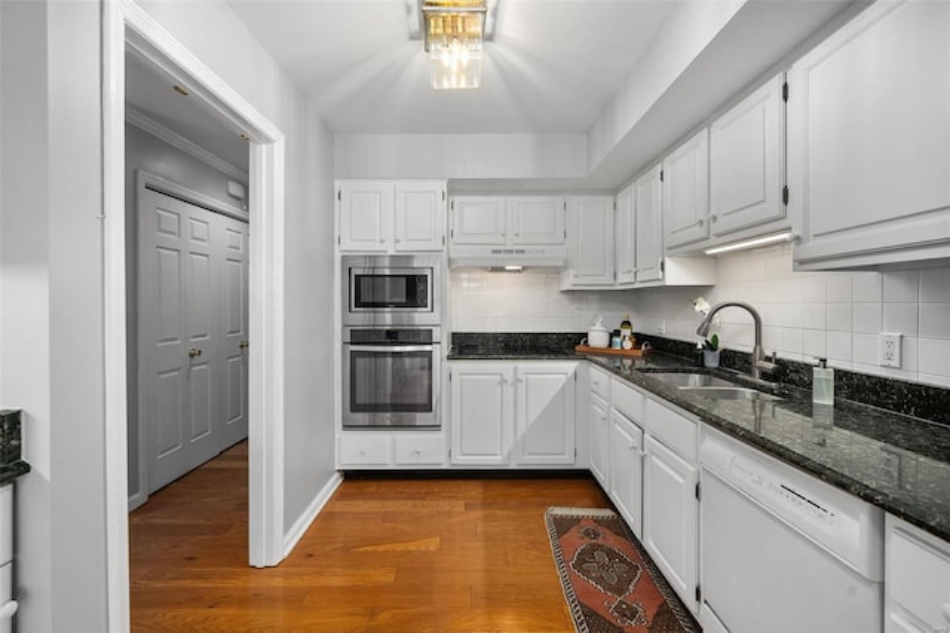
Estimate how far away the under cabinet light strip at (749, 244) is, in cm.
184.4
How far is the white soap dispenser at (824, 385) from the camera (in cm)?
167.5
